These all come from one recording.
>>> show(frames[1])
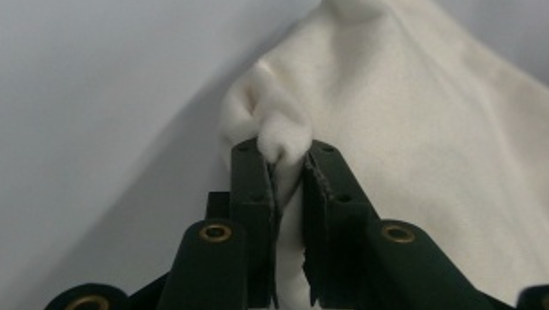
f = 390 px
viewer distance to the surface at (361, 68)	6 inches
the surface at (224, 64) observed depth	7 inches
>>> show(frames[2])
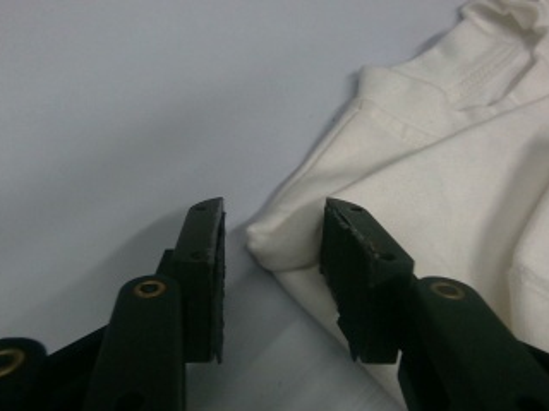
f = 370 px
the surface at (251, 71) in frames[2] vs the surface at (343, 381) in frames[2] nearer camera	the surface at (343, 381) in frames[2]
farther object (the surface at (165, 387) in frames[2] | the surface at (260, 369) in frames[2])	the surface at (260, 369) in frames[2]
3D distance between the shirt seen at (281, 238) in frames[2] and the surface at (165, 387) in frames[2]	2 inches
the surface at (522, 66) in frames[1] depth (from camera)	10 inches
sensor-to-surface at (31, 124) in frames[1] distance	5 inches
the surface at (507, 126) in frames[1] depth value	8 inches
